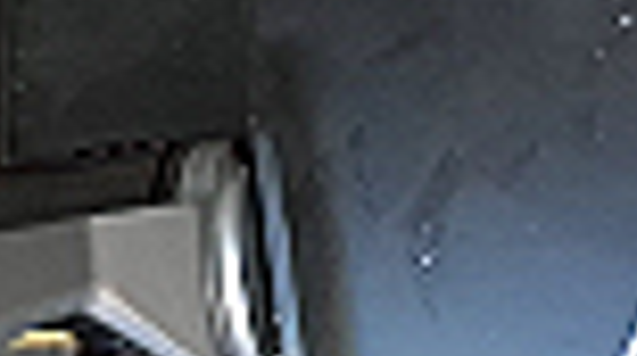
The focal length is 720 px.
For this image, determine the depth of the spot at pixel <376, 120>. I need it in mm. 409
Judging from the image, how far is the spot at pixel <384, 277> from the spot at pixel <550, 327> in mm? 79
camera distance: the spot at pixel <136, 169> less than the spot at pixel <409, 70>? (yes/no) yes
